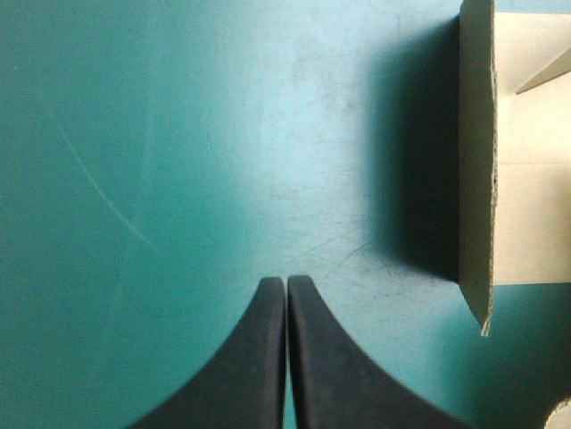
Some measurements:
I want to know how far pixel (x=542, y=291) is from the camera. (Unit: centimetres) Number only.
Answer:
30.7
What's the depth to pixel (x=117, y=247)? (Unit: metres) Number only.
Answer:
0.274
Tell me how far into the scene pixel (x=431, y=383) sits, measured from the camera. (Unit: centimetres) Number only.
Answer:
30.0
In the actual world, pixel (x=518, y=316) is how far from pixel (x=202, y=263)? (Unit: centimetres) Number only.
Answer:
21.8
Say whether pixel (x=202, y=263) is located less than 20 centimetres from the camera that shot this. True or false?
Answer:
False
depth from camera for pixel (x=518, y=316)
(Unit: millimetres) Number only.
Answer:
305
